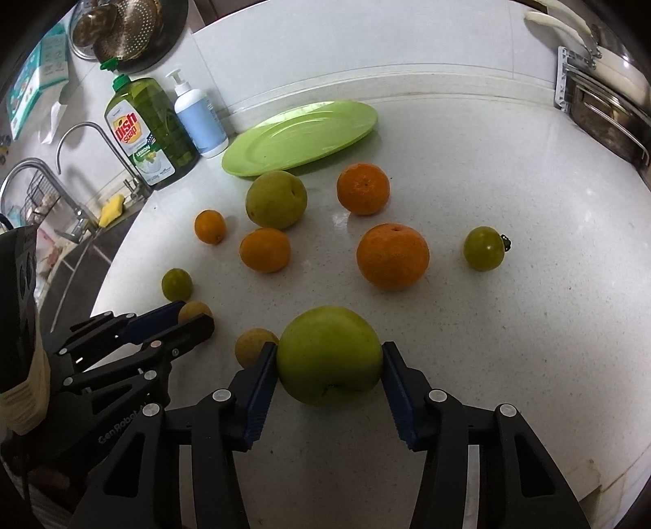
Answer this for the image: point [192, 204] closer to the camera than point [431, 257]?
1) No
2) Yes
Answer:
1
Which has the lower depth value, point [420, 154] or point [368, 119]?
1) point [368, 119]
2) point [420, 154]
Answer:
2
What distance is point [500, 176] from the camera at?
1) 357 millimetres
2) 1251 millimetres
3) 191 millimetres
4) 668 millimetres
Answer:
3
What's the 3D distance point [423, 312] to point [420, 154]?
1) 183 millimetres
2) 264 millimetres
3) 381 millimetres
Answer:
1
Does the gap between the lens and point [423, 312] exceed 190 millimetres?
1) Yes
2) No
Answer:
2
